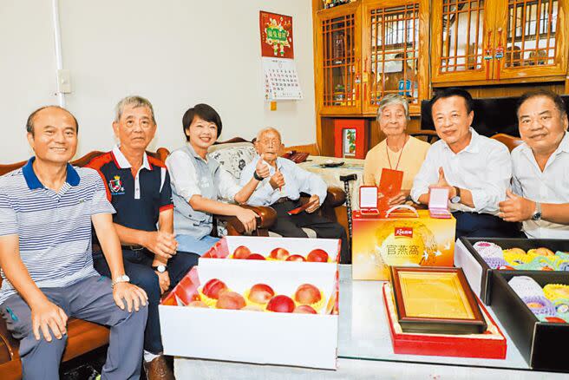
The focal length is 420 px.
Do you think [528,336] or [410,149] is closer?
[528,336]

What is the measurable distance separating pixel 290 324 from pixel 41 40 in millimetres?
2129

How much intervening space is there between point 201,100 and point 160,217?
54.0 inches

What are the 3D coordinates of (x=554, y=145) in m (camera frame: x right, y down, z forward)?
(1.11, -0.18, 1.73)

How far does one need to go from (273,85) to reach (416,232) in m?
2.61

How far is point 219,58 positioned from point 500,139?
202 centimetres

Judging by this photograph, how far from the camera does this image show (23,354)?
1.29 meters

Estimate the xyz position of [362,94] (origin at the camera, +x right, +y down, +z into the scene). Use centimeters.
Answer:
(70, -85, 375)

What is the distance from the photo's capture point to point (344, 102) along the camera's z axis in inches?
155

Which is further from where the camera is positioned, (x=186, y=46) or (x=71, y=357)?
(x=186, y=46)

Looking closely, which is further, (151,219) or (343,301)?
(151,219)

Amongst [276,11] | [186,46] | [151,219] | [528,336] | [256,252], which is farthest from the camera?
[276,11]

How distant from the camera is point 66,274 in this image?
5.08 feet

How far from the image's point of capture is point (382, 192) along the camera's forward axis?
7.27 ft

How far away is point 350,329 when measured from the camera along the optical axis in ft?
3.57

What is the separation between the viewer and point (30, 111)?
220cm

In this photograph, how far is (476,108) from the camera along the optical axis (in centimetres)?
306

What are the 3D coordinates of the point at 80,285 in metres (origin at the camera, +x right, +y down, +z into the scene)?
(-0.75, 0.35, 1.55)

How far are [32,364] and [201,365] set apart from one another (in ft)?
2.16

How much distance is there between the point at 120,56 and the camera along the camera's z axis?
256cm

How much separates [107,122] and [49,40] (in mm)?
522

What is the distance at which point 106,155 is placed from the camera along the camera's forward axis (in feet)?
6.22

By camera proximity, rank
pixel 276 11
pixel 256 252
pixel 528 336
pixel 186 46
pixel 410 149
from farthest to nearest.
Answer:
pixel 276 11
pixel 186 46
pixel 410 149
pixel 256 252
pixel 528 336
